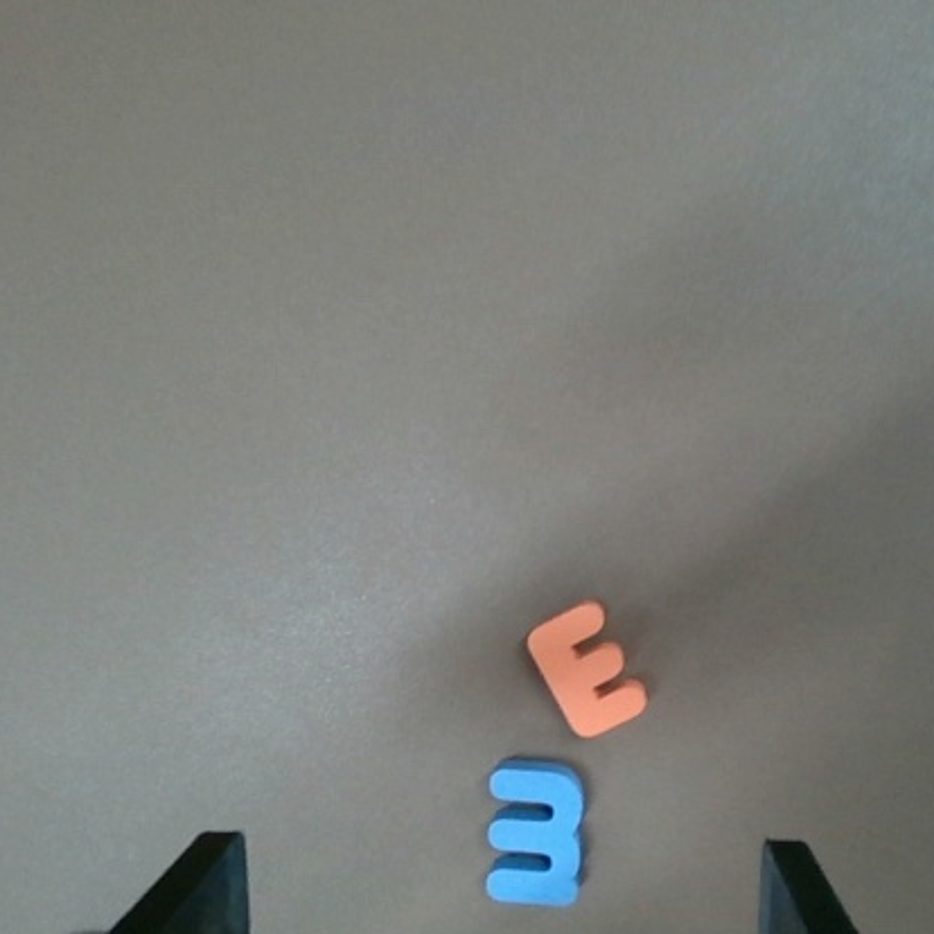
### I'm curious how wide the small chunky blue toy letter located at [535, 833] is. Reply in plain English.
A gripper closing on the small chunky blue toy letter located at [535, 833] needs an opening of about 0.024 m.

